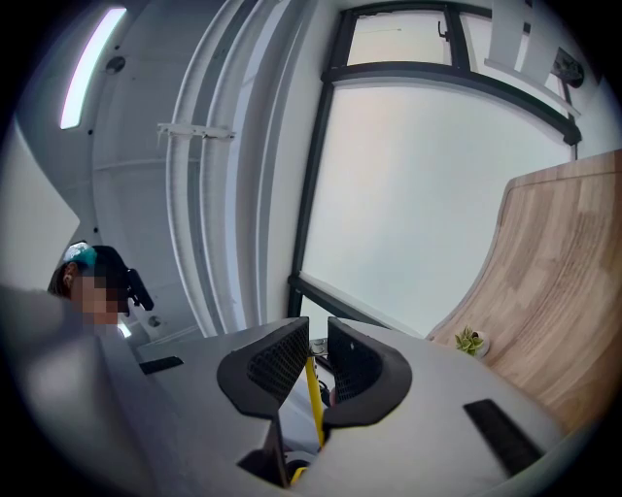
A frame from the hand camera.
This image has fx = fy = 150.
Query: How much distance lies between pixel 393,233 and pixel 414,192, point to point (millimetres)?
Result: 261 mm
Query: Depth to pixel 288,173, please. Report lengths in millimetres.
Result: 856 mm
Query: Find the depth of pixel 414,192. Report lengths in millimetres.
Result: 691 mm
Query: Is pixel 231,311 nearer to the camera than pixel 393,233, or the other way round?
Result: pixel 393,233
Query: the camera and pixel 258,179 more than 470 mm apart? (yes/no)
Result: yes
Query: How far does pixel 358,227 lie from the point of view of this shot (millimetres)?
Result: 932 mm
Query: Guess how far pixel 351,193 is from the lens. Report lengths in millimetres.
Result: 901 mm
Query: Let me check the distance from pixel 358,227 to pixel 258,179. Report lengths in millimetres.
Result: 739 mm
